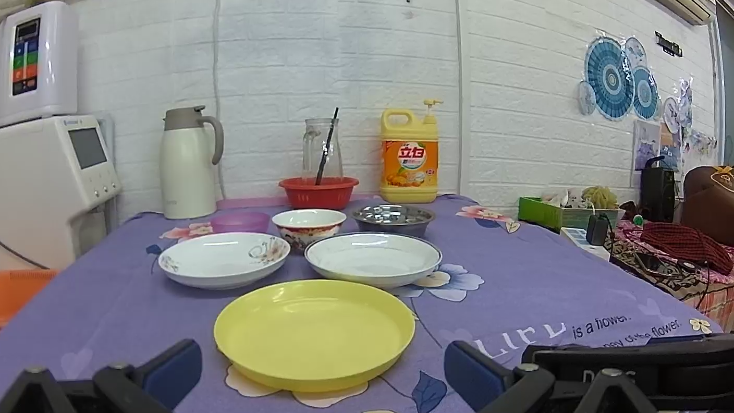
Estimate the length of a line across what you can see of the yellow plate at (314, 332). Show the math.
Actual span ≈ 17.1 cm
Edge pixels: (213, 337), (413, 337)
Span in the image = 413 - 213 = 200 px
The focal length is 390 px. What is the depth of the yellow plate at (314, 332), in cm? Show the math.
Distance from the camera = focal length × actual span / span in the image = 390 × 17.1 / 200 = 33.3 cm
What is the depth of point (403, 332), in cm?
33.5
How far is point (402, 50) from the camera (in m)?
0.934
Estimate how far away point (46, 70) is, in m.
0.611
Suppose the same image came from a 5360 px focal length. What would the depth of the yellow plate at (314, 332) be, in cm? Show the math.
Distance from the camera = focal length × actual span / span in the image = 5360 × 17.1 / 200 = 458.3 cm
